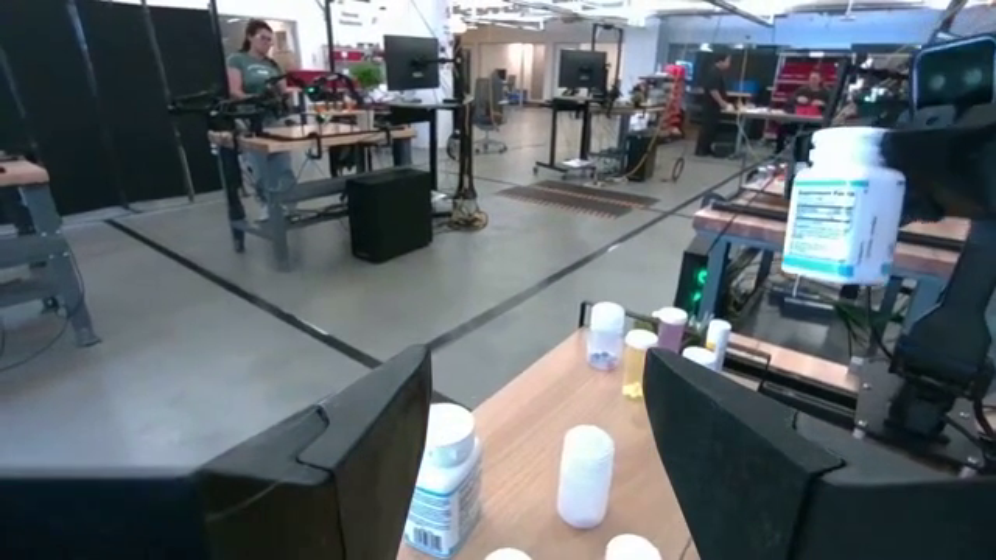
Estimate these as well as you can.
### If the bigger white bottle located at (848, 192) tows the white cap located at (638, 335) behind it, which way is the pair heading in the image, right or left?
Right.

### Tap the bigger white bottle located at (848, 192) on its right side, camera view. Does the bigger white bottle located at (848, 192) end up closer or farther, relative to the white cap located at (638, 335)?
Closer.

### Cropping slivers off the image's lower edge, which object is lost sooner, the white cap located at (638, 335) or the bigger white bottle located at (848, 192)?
The white cap.

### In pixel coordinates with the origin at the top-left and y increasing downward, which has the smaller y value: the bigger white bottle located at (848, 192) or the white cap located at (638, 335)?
The bigger white bottle.

